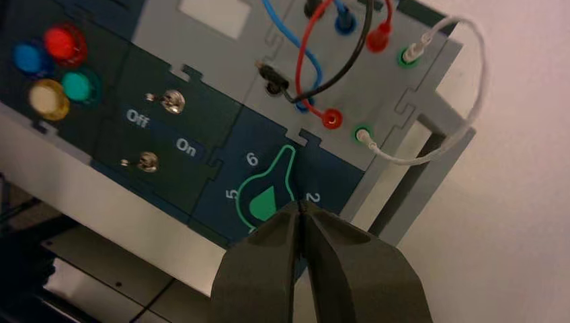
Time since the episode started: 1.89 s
Of pixel (x=76, y=236) and pixel (x=240, y=163), which is a longer way from the camera? Answer in a sentence.
Answer: Pixel (x=76, y=236) is deeper.
Would pixel (x=151, y=45) be farther from the viewpoint than pixel (x=394, y=18)?
Answer: Yes.
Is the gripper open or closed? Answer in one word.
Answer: Closed
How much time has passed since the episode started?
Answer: 1.89 s
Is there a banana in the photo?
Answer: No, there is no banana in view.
Find the depth of the knob @ (x=265, y=195). Answer in cm. Tell me briefly.
Answer: Roughly 19.3 cm from the viewpoint.
Nearer to camera: pixel (x=190, y=31), or pixel (x=433, y=239)? Answer in a sentence.
Answer: It looks like pixel (x=190, y=31) is nearer.
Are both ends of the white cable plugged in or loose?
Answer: Both plugged in
